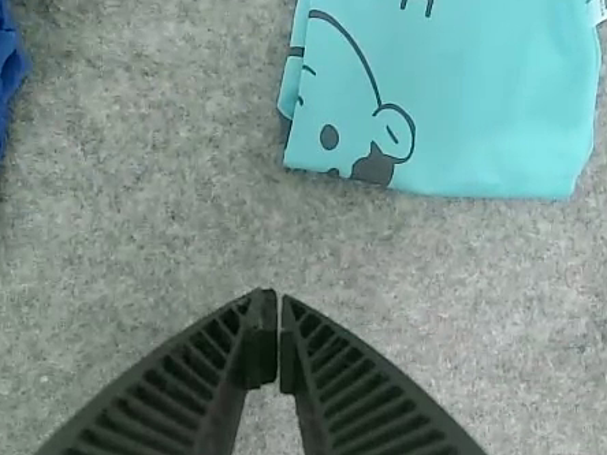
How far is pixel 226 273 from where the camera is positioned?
0.286 m

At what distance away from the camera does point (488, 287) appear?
316 millimetres

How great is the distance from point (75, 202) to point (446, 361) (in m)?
0.192

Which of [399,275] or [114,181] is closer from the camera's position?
[114,181]

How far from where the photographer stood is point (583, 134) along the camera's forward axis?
29.6 cm

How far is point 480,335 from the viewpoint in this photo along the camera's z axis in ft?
1.034

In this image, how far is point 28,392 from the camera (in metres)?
0.267

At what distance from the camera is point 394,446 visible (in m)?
0.089

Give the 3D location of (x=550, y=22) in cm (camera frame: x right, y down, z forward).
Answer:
(11.9, -9.9, 29.2)

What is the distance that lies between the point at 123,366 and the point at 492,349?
18.1 centimetres

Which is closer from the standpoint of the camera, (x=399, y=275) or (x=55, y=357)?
(x=55, y=357)

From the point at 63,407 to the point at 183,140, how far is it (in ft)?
0.416

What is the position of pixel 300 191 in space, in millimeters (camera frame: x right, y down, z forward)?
(-2, -17, 293)

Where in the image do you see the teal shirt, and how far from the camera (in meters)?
(444, 58), 0.281 meters

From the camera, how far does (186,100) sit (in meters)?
0.281

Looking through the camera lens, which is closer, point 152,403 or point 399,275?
point 152,403

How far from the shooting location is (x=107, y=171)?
10.77 inches

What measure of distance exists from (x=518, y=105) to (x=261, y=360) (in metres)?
0.215
